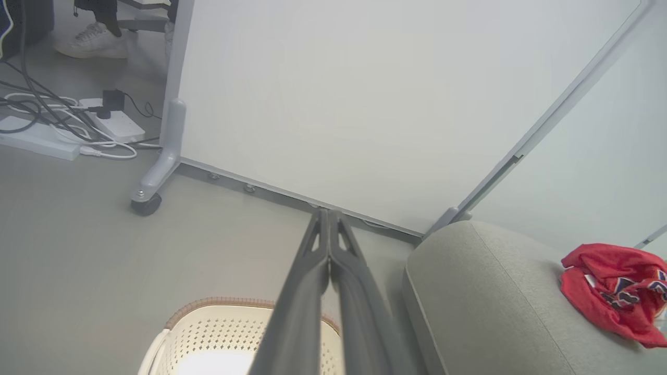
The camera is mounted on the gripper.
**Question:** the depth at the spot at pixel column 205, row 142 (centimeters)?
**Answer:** The depth is 68.5 cm.

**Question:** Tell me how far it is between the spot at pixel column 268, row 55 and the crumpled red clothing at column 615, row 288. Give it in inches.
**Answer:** The distance is about 31.6 in.

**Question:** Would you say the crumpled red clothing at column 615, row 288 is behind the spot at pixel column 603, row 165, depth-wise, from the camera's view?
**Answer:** no

